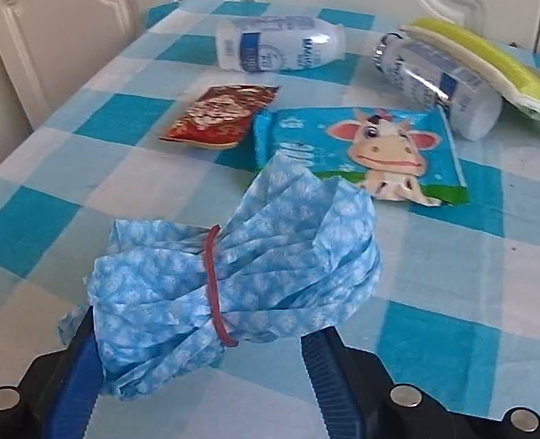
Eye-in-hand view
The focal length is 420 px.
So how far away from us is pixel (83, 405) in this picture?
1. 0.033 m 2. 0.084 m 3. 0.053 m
2
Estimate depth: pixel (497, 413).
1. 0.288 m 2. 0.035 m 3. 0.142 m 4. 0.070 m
3
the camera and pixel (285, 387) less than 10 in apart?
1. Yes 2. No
1
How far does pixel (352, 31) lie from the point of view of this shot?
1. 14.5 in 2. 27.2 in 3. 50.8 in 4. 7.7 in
1
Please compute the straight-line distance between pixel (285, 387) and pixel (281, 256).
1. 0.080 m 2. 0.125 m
1
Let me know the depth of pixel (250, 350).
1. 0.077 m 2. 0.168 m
2
